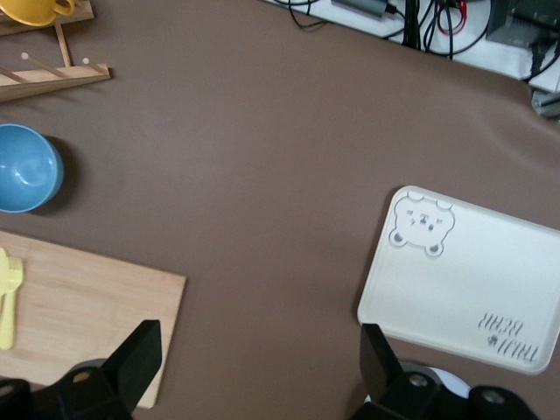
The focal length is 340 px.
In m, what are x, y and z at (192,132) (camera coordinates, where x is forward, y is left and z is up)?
(0.578, 0.155, 0.139)

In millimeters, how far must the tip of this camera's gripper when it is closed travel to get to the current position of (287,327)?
462

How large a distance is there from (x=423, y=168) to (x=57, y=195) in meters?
0.64

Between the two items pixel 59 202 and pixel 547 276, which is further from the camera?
pixel 547 276

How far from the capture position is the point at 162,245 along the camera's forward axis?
0.58 metres

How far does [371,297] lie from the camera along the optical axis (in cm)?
60.6

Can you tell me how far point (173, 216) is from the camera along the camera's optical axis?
0.58 meters

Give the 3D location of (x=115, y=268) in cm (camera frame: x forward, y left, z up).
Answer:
(56.9, 28.1, -9.2)

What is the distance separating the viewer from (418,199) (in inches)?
23.84

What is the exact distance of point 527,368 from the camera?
0.63 m

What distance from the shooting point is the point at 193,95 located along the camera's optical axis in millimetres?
575

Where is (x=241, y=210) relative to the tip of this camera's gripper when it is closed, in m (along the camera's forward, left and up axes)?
(0.425, 0.060, 0.068)

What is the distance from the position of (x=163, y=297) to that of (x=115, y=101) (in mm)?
340

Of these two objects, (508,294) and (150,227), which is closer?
(150,227)

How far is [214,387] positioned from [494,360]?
519 mm

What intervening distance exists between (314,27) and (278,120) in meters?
0.17

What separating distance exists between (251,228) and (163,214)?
0.15 meters

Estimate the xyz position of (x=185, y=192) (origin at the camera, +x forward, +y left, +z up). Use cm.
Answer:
(58.2, 16.6, 3.6)

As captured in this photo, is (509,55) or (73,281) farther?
(509,55)

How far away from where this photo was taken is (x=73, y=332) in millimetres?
570

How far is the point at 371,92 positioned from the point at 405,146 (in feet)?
0.37

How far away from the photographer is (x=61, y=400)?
9.5 centimetres

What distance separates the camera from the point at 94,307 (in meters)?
0.57

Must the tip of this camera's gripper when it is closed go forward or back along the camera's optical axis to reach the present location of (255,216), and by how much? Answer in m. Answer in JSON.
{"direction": "forward", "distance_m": 0.427}

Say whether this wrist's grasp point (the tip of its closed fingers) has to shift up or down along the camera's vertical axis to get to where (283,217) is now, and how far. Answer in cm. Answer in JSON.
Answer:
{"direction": "up", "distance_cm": 5.6}
